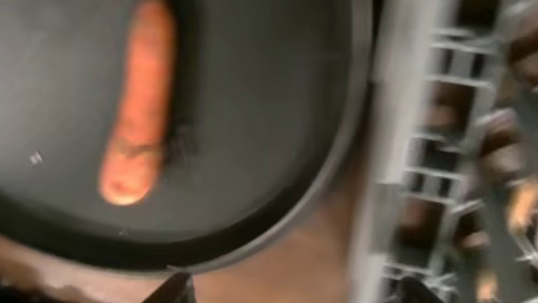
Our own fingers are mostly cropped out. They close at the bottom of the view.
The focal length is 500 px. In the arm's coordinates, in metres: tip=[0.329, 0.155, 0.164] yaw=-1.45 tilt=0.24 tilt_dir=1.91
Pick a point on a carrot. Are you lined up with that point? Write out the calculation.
Carrot: at (132, 158)
Spot straight below the gripper: (369, 41)
Error right in the picture ≈ -0.126 m
Error up in the picture ≈ -0.076 m
Picture right, in the arm's axes = (cos(yaw), sin(yaw)) = (cos(-1.45), sin(-1.45)) = (0.121, -0.993)
Picture up, in the arm's axes = (-sin(yaw), cos(yaw)) = (0.993, 0.121)
Move = error right · picture right + error up · picture up = -0.126 · (0.121, -0.993) + (-0.076) · (0.993, 0.121) = (-0.091, 0.116) m
Goal = tip + move = (0.329, 0.155) + (-0.091, 0.116) = (0.238, 0.271) m
Distance to move = √((-0.091)² + 0.116²) = 0.147 m
Lined up (within 0.02 m)? 0.147 ≥ 0.02, so no
